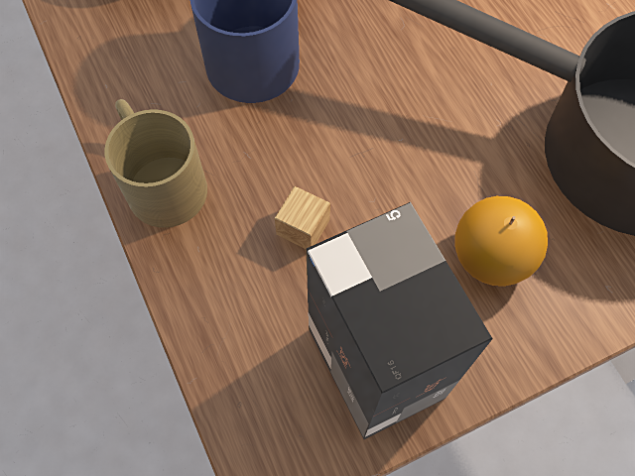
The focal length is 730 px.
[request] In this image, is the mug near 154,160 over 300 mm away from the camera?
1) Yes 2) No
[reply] 1) Yes
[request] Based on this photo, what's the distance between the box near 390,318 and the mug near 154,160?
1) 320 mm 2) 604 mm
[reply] 1) 320 mm
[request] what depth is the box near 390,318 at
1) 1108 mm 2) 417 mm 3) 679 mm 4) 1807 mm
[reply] 2) 417 mm
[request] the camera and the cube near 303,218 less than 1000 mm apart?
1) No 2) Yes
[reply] 2) Yes
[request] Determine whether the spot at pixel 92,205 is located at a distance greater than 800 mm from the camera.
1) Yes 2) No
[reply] 1) Yes
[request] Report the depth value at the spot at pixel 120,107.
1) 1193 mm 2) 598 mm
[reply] 2) 598 mm
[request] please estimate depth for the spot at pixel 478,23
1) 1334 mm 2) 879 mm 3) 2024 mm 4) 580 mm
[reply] 4) 580 mm
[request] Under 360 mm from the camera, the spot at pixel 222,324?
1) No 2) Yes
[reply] 1) No
